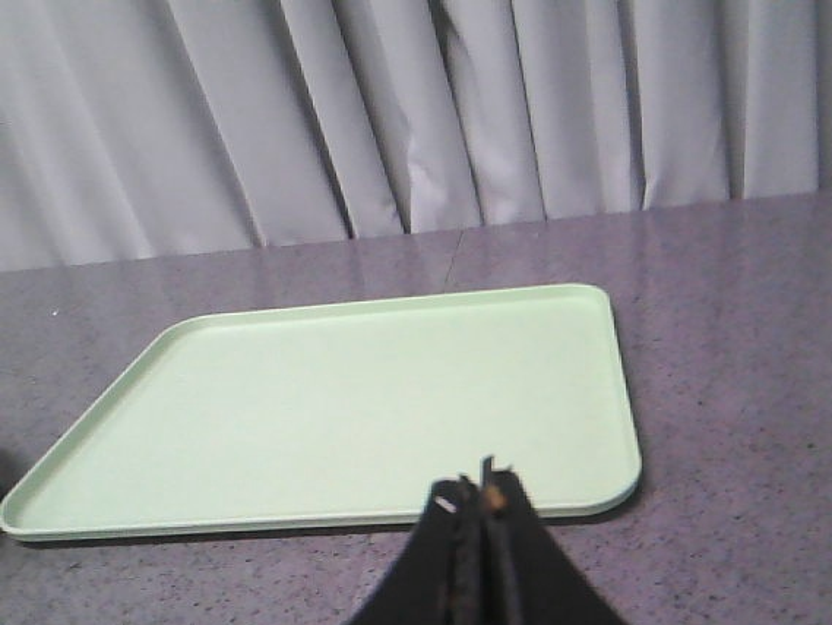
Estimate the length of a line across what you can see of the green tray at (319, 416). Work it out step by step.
Actual size ≈ 37.6 cm
Opposite edges: (76, 422), (625, 397)
Size in the image = √((625 − 76)² + (422 − 397)²) = 550 px
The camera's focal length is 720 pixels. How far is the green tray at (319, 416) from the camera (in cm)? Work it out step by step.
Distance = focal length × actual size ÷ size in the image = 720 × 37.6 ÷ 550 = 49.2 cm
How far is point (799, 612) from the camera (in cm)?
30.4
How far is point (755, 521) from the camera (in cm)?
35.1
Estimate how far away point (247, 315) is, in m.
0.628
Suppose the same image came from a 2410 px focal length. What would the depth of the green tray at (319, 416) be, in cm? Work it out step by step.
Distance = focal length × actual size ÷ size in the image = 2410 × 37.6 ÷ 550 = 164.8 cm
